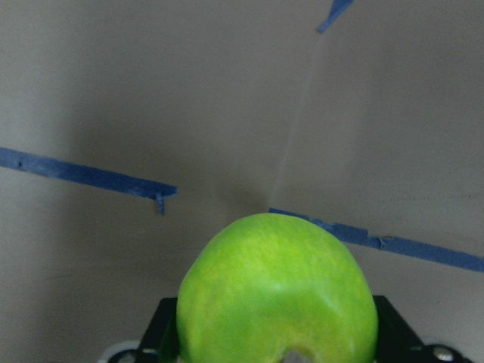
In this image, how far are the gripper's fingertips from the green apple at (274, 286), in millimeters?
Around 44 millimeters to the green apple at (274, 286).
